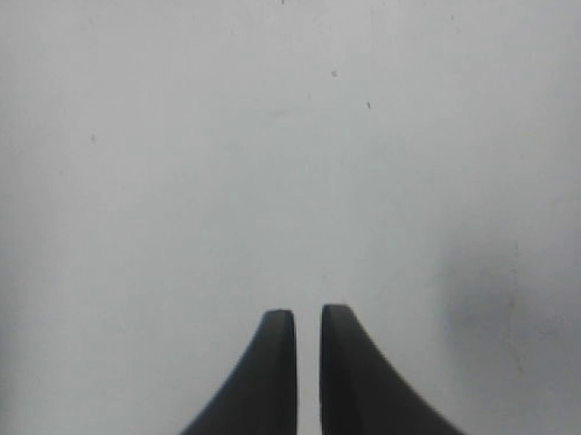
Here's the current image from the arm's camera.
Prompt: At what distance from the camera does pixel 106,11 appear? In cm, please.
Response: 27.9 centimetres.

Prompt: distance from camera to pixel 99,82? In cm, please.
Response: 27.2 centimetres.

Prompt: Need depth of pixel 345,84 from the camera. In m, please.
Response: 0.234 metres.

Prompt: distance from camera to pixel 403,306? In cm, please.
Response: 20.9 centimetres.

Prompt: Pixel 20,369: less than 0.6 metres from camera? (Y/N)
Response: Y.

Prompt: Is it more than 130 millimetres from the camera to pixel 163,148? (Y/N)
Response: Y.

